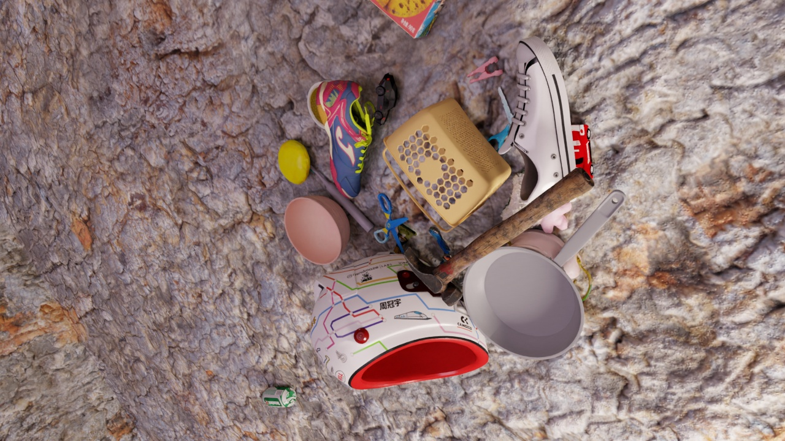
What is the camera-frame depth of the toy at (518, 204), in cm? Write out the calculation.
Edge pixels: (505, 206), (568, 226)
Actual span parallel to the image plane ~ 10.5 cm
Span in the image = sqrt((568 - 505)**2 + (226 - 206)**2) = 66 px
Focal length ~ 560 px
Distance = focal length * actual span / span in the image = 560 * 10.5 / 66 = 89.1 cm
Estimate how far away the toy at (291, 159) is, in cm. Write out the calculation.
Edge pixels: (293, 139), (293, 183)
Actual span parallel to the image plane ~ 9.1 cm
Span in the image = 183 - 139 = 44 px
Distance = focal length * actual span / span in the image = 560 * 9.1 / 44 = 115.8 cm
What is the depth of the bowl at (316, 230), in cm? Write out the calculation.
Edge pixels: (317, 195), (317, 264)
Actual span parallel to the image plane ~ 14.4 cm
Span in the image = 264 - 195 = 69 px
Distance = focal length * actual span / span in the image = 560 * 14.4 / 69 = 116.9 cm
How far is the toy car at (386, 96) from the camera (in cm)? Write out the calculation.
Edge pixels: (387, 72), (384, 123)
Actual span parallel to the image plane ~ 9.0 cm
Span in the image = sqrt((387 - 384)**2 + (123 - 72)**2) = 51 px
Distance = focal length * actual span / span in the image = 560 * 9.0 / 51 = 98.8 cm
